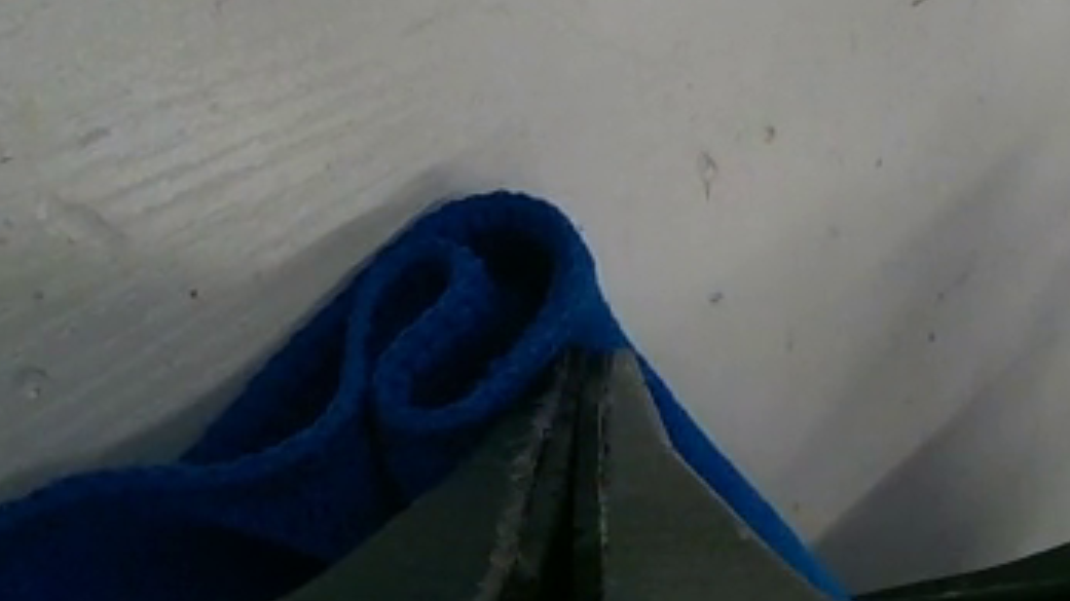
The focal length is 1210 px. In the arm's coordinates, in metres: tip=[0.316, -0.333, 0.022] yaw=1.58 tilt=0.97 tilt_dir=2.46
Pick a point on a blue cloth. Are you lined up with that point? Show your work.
Blue cloth: pixel (439, 340)
Spot straight below the gripper: (515, 338)
Error right in the picture ~ -0.020 m
Error up in the picture ~ 0.006 m
Picture right, in the arm's axes = (cos(yaw), sin(yaw)) = (cos(1.58), sin(1.58)) = (-0.009, 1.000)
Picture up, in the arm's axes = (-sin(yaw), cos(yaw)) = (-1.000, -0.009)
Move = error right * picture right + error up * picture up = -0.020 * (-0.009, 1.000) + 0.006 * (-1.000, -0.009) = (-0.006, -0.020) m
Target = tip + move = (0.316, -0.333) + (-0.006, -0.020) = (0.310, -0.353) m
Length of the move = sqrt((-0.006)**2 + (-0.020)**2) = 0.021 m
Lined up (within 0.02 m)? 0.021 >= 0.02, so no
